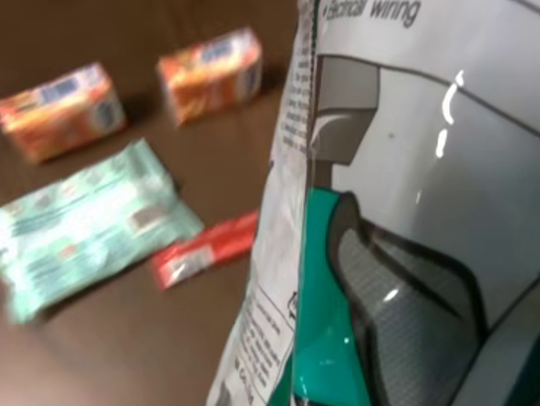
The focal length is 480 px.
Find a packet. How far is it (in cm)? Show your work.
Pixel: (73, 231)
Edge pixels: (61, 182), (107, 274)
Span in the image = √((107 − 61)² + (274 − 182)²) = 103 px
True span ≈ 7.5 cm
Depth = focal length × true span / span in the image = 480 × 7.5 / 103 = 35.0 cm
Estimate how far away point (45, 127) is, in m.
0.324
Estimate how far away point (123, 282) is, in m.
0.341
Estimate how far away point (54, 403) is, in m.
0.310
